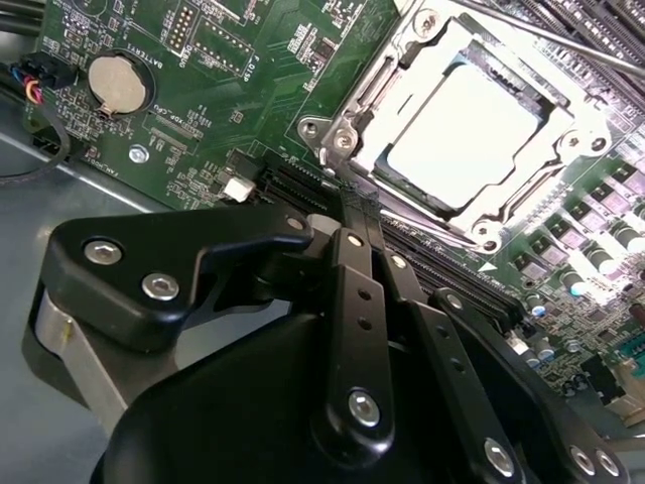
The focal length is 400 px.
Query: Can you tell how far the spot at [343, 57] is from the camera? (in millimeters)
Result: 137
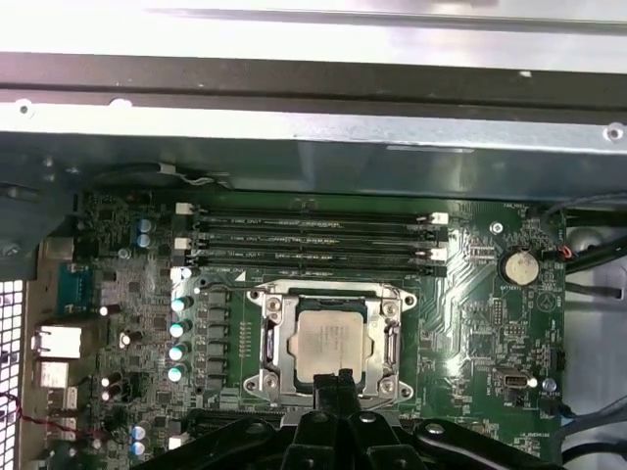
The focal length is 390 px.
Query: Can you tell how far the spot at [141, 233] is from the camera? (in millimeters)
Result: 236
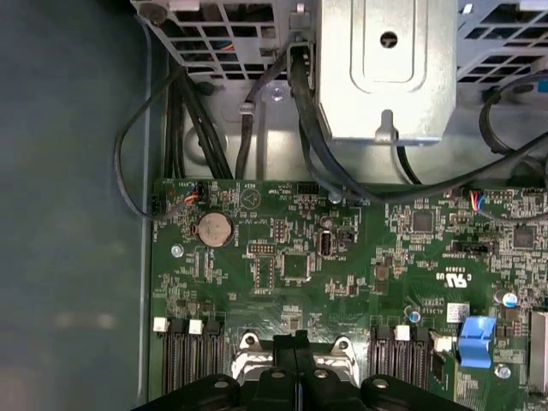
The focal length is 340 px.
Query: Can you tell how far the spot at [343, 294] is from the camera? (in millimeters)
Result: 202
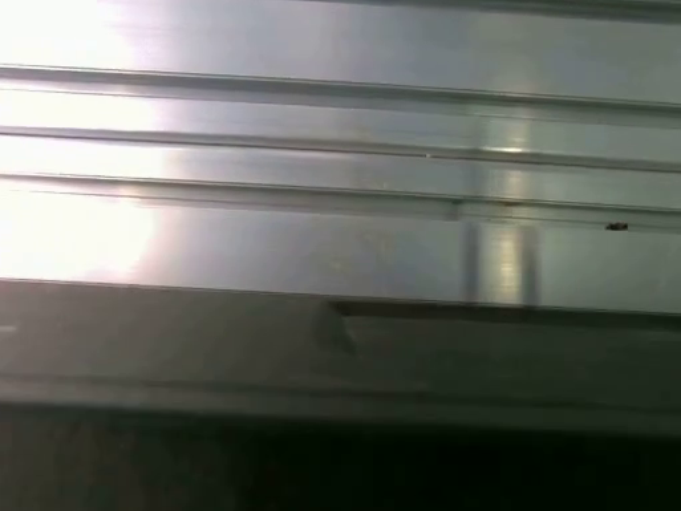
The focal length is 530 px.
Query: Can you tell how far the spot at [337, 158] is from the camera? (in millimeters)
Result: 216
